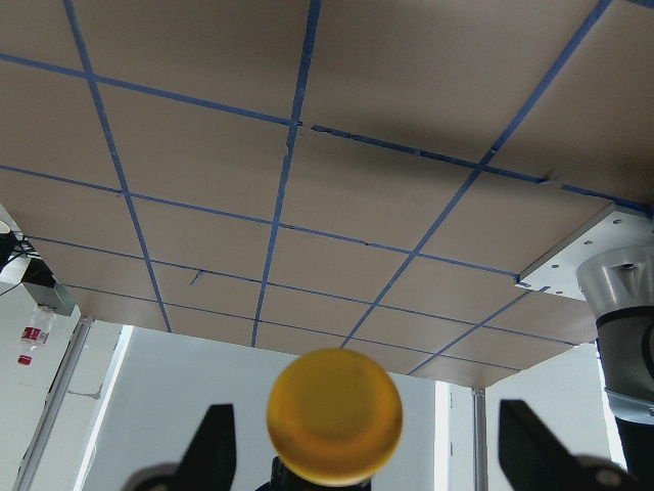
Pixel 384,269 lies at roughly 0.878 m from the camera.
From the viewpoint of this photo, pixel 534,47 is 0.447 m away.
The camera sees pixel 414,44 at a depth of 0.461 m.
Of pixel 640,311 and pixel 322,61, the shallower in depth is pixel 322,61.
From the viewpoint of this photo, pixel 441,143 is 0.574 m away.
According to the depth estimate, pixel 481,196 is 0.654 m from the camera.
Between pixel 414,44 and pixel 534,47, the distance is 0.113 m.
